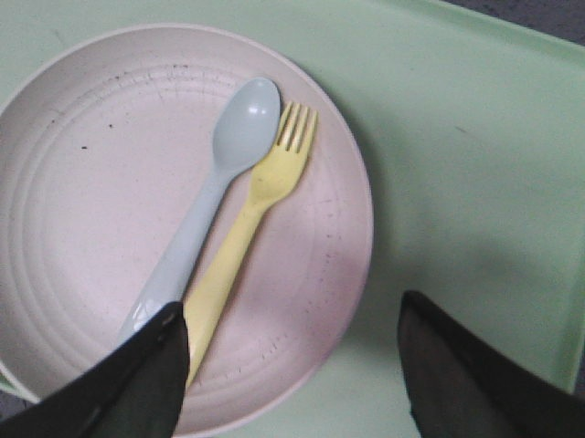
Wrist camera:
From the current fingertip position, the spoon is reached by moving 1.1 inches to the left, 0.9 inches up and 5.8 inches forward.
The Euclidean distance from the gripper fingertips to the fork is 5.3 inches.
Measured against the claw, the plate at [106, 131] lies left.
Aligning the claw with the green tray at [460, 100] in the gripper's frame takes 3.7 inches to the right and 1.5 inches up.
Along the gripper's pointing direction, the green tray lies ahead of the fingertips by 6.6 inches.
